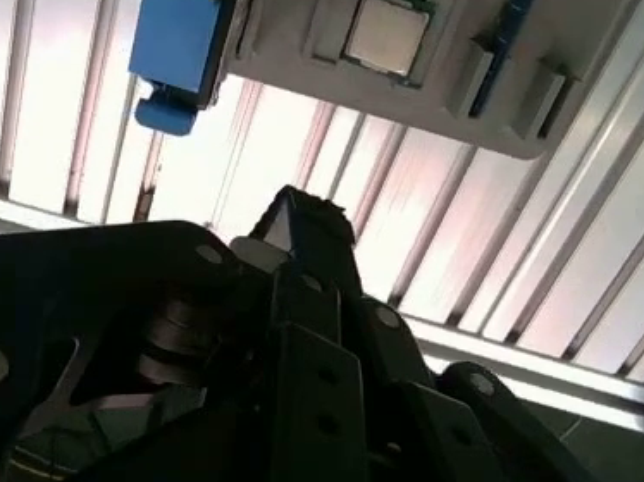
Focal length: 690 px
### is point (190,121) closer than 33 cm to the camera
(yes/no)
Yes

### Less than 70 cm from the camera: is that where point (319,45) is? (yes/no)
Yes

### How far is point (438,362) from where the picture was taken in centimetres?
44.3

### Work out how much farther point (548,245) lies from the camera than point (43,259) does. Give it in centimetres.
31.6

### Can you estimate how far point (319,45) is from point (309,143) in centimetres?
5.7

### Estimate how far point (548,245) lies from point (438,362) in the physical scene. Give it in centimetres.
10.1

